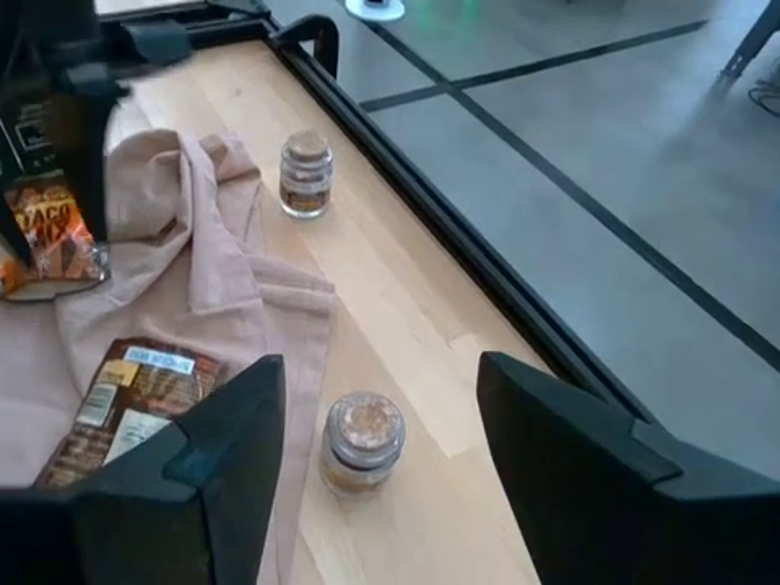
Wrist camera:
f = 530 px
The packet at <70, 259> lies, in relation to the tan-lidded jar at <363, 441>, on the left side of it in the image.
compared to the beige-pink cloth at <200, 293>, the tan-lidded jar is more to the right in this shot.
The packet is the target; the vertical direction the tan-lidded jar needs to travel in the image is up.
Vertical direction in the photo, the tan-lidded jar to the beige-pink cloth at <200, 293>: up.
